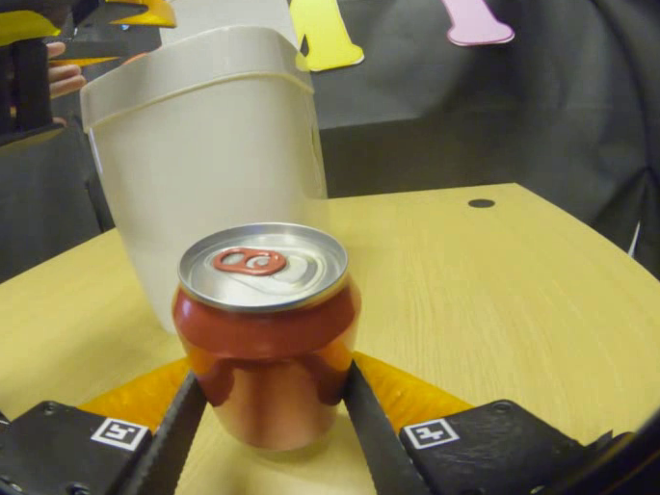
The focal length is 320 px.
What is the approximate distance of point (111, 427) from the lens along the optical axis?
58 mm

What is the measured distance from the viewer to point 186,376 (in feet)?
0.37

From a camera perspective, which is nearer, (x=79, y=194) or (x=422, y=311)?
(x=422, y=311)

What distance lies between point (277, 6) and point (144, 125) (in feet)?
0.87

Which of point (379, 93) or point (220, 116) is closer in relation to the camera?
point (220, 116)

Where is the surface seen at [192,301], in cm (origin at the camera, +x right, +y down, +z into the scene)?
(-4.1, 1.9, 8.4)

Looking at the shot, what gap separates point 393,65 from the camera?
0.57 metres

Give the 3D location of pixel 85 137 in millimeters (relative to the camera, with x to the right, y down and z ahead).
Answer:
(-923, -469, 819)

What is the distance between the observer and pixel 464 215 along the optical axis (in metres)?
0.52

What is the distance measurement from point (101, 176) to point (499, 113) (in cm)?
74.4

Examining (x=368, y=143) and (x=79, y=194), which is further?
(x=79, y=194)

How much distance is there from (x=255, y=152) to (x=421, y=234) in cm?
33.6

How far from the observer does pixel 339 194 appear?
2.480 feet

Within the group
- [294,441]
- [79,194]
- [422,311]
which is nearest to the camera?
[294,441]

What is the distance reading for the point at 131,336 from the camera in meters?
0.28

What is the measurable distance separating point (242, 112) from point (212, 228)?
103mm

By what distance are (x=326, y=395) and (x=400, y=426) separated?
35 millimetres

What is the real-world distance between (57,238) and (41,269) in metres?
0.38

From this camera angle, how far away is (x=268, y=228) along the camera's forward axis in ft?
0.37

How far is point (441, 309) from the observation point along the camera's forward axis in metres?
0.28

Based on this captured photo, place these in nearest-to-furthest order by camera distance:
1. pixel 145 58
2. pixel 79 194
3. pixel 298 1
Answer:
1. pixel 145 58
2. pixel 298 1
3. pixel 79 194

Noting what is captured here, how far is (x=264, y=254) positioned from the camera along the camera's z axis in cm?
9.8

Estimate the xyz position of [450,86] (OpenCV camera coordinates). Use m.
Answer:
(0.286, -0.390, 0.555)
